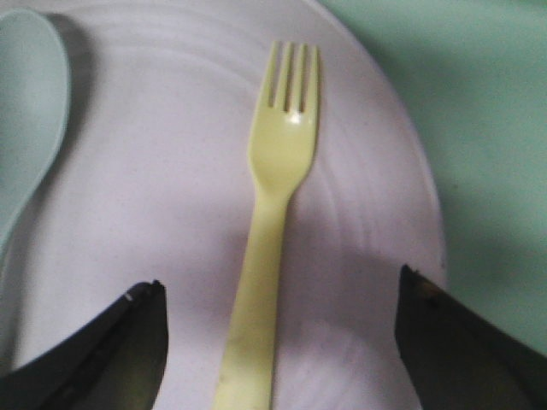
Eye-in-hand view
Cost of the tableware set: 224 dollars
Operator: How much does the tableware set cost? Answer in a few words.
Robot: 224 dollars
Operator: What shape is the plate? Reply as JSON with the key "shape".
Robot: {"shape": "round"}
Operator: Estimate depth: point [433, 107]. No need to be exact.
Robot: Roughly 17cm.
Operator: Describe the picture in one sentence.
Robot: A yellow fork lies on a pale round plate beside a greyish-green utensil, with two dark gripper fingers at the bottom edge.
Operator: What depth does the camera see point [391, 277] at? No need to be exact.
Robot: Maybe 16cm.
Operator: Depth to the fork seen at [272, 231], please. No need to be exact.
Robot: Around 16cm.
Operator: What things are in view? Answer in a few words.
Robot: Fork, plate, spoon-like utensil, gripper fingers
